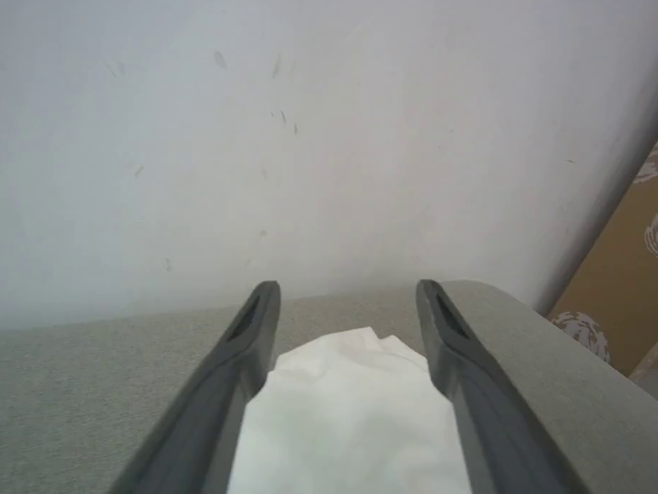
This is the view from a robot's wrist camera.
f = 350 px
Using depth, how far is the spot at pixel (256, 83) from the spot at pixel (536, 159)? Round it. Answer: 22 inches.
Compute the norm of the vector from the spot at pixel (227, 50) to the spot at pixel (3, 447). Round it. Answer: 15 inches.
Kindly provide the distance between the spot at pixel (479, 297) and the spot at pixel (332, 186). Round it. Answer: 12 inches.
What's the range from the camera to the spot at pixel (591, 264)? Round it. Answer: 35 inches.
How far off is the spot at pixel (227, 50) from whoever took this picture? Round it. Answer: 15 inches.
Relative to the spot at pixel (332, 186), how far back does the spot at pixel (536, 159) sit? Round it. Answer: 6 inches.
